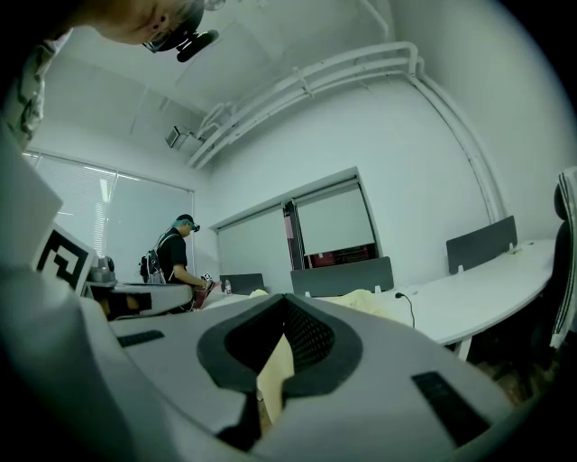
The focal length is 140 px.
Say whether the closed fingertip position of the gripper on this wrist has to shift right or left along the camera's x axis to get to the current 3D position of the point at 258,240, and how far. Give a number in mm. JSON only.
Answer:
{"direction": "left", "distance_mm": 351}

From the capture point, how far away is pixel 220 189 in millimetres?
1964

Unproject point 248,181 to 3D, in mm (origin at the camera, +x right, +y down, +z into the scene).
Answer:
(-498, -585, 1650)

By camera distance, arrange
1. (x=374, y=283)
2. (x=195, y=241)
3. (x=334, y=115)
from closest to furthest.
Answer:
(x=374, y=283) → (x=334, y=115) → (x=195, y=241)

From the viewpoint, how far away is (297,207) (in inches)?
57.87

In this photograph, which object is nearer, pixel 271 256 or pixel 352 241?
pixel 352 241

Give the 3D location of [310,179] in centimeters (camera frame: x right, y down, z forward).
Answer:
(21.5, -45.7, 122.9)

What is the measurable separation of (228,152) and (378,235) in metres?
2.384

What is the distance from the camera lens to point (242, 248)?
1.756 meters

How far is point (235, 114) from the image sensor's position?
1.258 meters

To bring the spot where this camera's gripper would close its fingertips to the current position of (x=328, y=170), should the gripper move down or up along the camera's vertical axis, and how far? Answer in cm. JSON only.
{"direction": "up", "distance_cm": 56.4}

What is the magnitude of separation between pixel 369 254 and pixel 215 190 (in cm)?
227.3

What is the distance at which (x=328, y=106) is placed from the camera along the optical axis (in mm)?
1197

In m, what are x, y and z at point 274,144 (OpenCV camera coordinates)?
(-0.159, -1.010, 1.507)

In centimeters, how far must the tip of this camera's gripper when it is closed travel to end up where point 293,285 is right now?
113.4

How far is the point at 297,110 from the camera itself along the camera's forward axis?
1.405 metres

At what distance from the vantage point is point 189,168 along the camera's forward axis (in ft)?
6.132

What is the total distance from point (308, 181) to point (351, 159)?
1.416 ft

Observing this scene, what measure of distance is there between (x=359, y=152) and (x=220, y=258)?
7.361 ft

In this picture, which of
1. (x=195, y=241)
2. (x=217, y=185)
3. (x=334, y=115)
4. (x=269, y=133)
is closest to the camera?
(x=334, y=115)

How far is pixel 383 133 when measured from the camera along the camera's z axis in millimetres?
913

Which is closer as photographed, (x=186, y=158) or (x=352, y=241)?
(x=352, y=241)

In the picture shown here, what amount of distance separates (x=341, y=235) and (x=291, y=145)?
1099 mm

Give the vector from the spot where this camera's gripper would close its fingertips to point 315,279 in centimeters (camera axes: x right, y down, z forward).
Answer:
(22.9, 36.3, 94.4)

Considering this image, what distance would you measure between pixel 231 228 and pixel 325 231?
1341 mm

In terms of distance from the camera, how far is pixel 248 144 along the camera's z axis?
1762 mm
